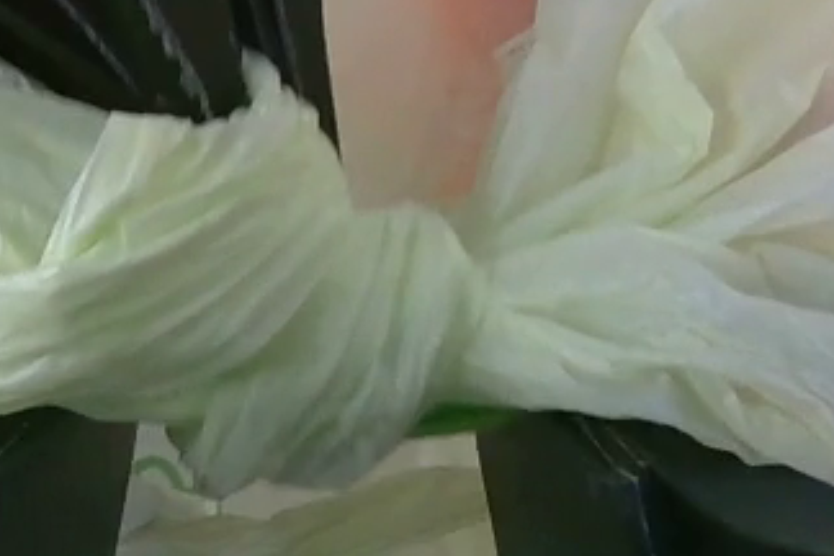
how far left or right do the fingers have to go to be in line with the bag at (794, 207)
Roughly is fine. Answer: 6 centimetres right to line up with the bag at (794, 207).
